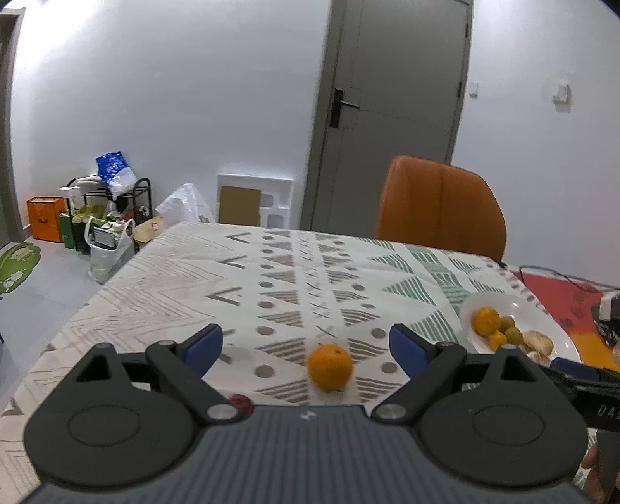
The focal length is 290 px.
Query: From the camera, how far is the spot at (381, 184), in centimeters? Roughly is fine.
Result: 168 cm
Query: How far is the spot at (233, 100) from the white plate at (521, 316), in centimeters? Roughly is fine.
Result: 165 cm
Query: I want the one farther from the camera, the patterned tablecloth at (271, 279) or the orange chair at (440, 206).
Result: The orange chair
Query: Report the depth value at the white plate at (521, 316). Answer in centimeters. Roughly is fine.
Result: 33 cm
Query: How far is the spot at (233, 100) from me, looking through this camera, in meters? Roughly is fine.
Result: 1.43 m
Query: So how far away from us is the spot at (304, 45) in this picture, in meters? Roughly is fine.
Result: 1.29 m
